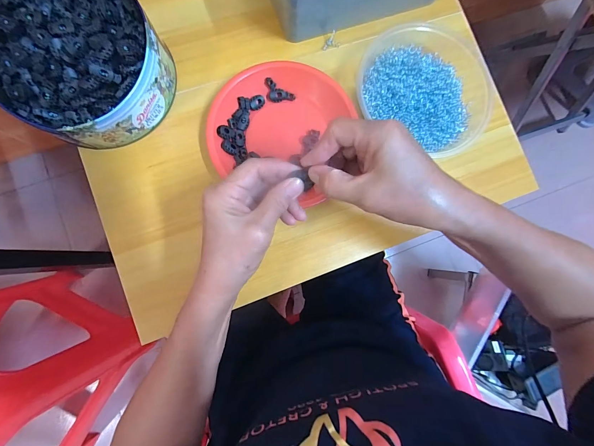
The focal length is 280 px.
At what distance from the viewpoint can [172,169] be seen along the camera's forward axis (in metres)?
0.378

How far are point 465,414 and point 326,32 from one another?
0.476 metres

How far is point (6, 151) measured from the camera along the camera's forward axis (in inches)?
32.40

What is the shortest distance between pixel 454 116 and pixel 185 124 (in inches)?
14.57

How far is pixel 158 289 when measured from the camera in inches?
14.45

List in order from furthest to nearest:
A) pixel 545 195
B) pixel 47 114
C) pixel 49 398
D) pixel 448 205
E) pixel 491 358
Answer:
pixel 545 195, pixel 491 358, pixel 49 398, pixel 47 114, pixel 448 205

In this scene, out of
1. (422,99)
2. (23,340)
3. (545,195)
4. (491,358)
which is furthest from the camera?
(545,195)

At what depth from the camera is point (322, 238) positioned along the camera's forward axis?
38.6cm

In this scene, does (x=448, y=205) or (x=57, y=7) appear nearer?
(x=448, y=205)

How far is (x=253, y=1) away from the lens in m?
0.410

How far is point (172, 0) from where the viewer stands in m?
0.397

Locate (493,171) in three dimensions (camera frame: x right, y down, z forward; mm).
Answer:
(296, -78, 422)

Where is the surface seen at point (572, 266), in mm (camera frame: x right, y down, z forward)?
(234, 37, 237)

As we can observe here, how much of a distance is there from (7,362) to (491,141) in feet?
4.267

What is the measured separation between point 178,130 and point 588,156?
4.476 ft

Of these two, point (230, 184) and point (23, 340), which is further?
point (23, 340)

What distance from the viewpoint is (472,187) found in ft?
1.378

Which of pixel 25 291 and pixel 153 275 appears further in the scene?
pixel 25 291

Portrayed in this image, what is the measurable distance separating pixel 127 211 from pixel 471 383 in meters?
0.546

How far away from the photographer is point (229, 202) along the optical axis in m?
0.230

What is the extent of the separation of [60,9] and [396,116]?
42.4 cm

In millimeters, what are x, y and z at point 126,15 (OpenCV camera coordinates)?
(-201, -245, 334)

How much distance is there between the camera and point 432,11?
1.433 feet
